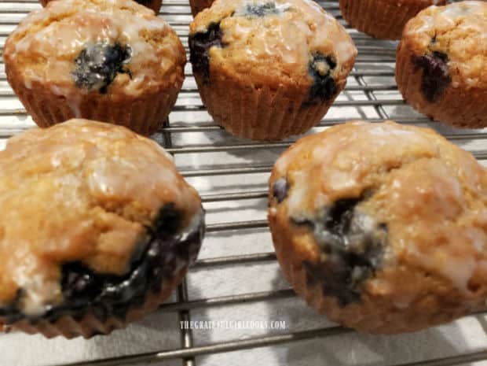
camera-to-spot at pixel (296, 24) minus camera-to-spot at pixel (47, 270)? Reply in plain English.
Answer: 8.1 cm farther.
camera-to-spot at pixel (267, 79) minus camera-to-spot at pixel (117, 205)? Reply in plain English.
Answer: 6.1 cm farther.
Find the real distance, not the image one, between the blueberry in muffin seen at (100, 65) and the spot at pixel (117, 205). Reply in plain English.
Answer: About 7.5 cm, straight-line.
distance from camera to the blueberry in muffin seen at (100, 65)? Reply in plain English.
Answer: The camera is 25.6 cm from the blueberry in muffin seen at (100, 65).
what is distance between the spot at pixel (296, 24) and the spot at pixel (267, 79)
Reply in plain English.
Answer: It's about 2.9 cm.
